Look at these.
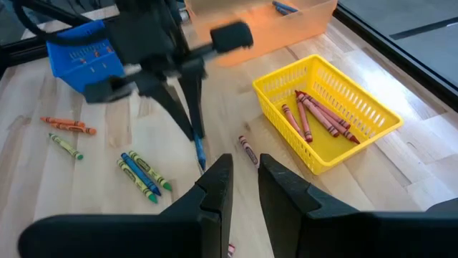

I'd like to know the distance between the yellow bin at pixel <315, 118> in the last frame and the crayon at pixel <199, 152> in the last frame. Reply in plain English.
The crayon at pixel <199, 152> in the last frame lies at a distance from the yellow bin at pixel <315, 118> in the last frame of about 7.0 inches.
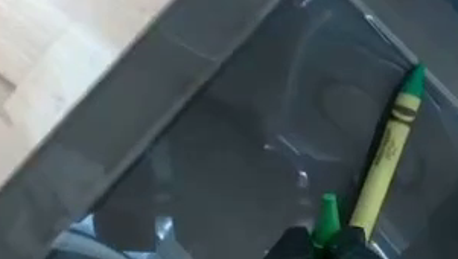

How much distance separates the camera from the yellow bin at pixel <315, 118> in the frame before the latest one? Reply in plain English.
The range from the camera to the yellow bin at pixel <315, 118> in the frame before the latest one is 13.3 inches.
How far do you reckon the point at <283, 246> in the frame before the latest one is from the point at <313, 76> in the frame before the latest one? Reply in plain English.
The estimated distance from the point at <313, 76> in the frame before the latest one to the point at <283, 246> in the frame before the latest one is 12.6 inches.
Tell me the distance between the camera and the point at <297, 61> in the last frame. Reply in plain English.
The camera is separated from the point at <297, 61> in the last frame by 7.3 inches.
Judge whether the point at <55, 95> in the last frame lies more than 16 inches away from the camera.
no
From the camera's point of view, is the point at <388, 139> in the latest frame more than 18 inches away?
no
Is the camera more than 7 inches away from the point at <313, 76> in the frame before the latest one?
yes
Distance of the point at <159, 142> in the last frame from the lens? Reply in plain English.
The z-distance from the camera to the point at <159, 142> in the last frame is 7.3 inches.
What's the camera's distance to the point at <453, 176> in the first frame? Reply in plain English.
Measured from the camera, the point at <453, 176> in the first frame is 10.5 inches away.
